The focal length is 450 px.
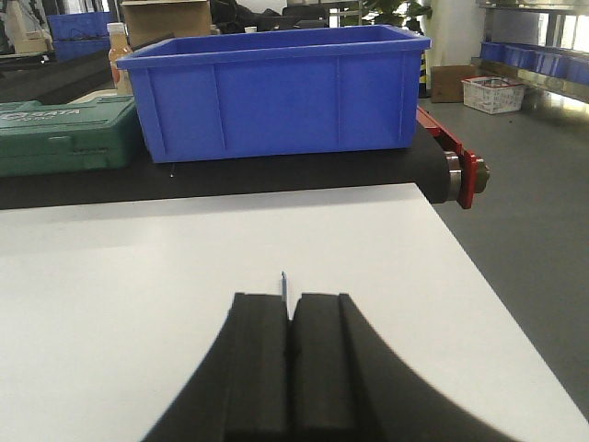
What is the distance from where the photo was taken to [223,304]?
0.477 metres

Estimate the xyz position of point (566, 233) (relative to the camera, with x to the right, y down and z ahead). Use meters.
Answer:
(1.191, 0.125, 2.007)

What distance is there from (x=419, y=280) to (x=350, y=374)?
1.400ft

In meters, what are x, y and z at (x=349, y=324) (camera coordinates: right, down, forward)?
(0.012, 0.027, 0.101)

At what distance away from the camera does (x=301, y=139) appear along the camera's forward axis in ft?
2.468

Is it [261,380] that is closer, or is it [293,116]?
[261,380]

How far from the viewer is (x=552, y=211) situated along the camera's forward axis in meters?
2.201

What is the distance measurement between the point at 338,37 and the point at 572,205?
1.826m

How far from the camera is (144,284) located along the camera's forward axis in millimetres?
519

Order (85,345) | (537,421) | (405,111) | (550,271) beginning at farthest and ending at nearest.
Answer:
1. (550,271)
2. (405,111)
3. (85,345)
4. (537,421)

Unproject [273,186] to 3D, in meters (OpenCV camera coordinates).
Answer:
(-0.032, -0.030, 0.740)

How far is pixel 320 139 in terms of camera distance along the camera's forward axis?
2.467ft

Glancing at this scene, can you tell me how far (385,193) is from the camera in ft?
2.305

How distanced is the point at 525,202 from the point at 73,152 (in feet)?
7.168

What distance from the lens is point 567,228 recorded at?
2048 millimetres

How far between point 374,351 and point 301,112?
664 mm

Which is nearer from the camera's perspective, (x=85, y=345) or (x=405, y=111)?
(x=85, y=345)

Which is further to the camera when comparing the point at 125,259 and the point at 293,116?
the point at 293,116

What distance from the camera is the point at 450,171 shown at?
0.741 m

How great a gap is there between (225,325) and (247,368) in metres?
0.018

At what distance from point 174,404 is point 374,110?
2.274ft

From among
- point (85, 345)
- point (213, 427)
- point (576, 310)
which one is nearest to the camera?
point (213, 427)

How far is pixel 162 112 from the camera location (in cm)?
73.2
